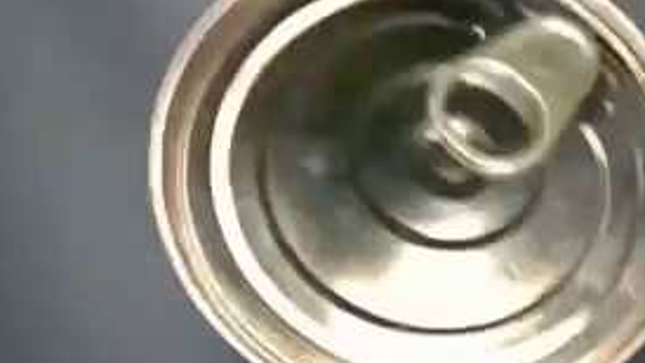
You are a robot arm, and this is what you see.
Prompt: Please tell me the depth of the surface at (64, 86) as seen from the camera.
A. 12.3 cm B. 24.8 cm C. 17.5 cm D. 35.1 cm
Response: C

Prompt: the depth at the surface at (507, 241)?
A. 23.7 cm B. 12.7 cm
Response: B

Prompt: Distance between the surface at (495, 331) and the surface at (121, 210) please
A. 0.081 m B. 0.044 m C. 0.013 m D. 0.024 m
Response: A

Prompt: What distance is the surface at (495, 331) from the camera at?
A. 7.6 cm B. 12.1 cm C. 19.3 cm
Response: B

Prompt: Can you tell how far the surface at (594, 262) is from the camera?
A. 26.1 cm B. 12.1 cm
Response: B

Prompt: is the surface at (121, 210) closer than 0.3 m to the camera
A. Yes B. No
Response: A

